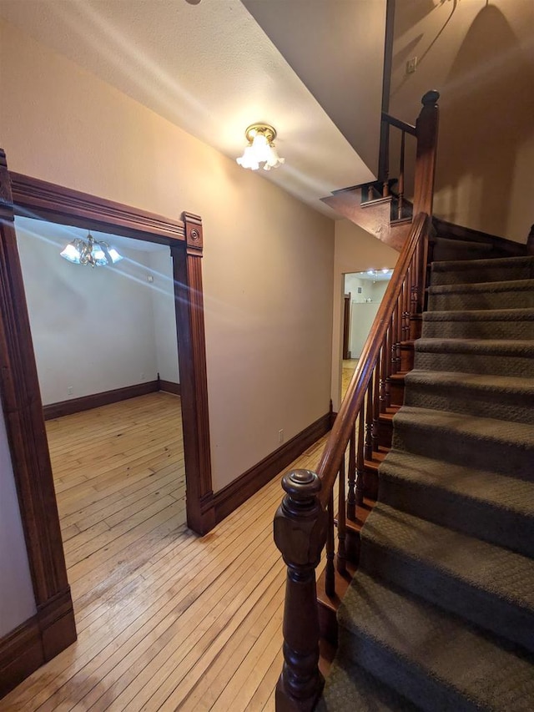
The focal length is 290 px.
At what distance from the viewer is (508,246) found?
272cm

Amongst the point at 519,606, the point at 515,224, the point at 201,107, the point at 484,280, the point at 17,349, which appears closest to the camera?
the point at 519,606

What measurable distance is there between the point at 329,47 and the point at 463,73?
2.18 metres

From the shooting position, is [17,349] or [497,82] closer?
[17,349]

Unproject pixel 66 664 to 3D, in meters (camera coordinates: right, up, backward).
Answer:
(-0.94, -1.45, -1.34)

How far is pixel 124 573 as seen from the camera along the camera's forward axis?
1813 mm

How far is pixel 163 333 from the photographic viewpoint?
5703 millimetres

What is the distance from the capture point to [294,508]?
0.80 m

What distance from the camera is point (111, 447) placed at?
3.48m

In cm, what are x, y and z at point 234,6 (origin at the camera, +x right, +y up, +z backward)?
(-12, 126, -102)

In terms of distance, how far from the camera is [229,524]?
7.25ft

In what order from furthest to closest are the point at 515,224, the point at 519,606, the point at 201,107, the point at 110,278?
the point at 110,278, the point at 515,224, the point at 201,107, the point at 519,606

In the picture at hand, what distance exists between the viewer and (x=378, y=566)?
1236 mm

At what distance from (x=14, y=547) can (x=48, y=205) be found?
4.83ft

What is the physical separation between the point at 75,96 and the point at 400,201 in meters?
2.22

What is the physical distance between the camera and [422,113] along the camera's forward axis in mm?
2191

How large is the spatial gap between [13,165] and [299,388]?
2.71 m

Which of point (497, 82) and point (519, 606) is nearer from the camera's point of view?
point (519, 606)

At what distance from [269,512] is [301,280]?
2235mm

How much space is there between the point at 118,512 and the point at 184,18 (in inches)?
118

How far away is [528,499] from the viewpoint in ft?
3.86

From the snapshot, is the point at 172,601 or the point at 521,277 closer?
the point at 172,601

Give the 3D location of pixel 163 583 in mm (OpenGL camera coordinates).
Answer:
(-632, -1391, -1749)
